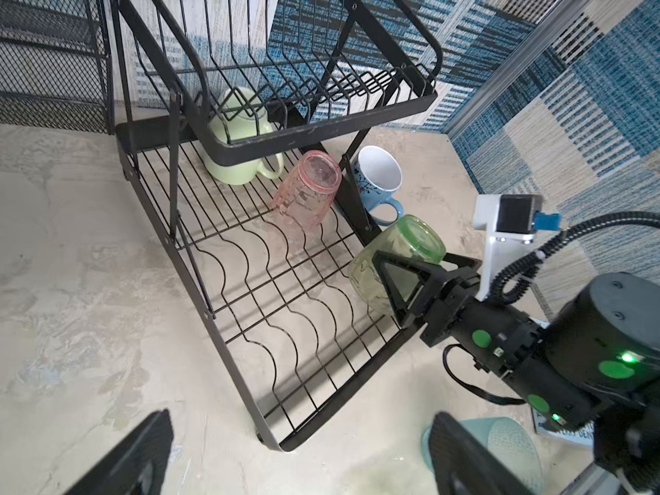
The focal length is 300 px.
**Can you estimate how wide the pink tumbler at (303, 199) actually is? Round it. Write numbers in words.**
Seven centimetres

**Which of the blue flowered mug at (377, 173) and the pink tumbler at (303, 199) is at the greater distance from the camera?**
The blue flowered mug

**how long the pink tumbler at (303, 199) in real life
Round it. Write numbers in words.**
Twelve centimetres

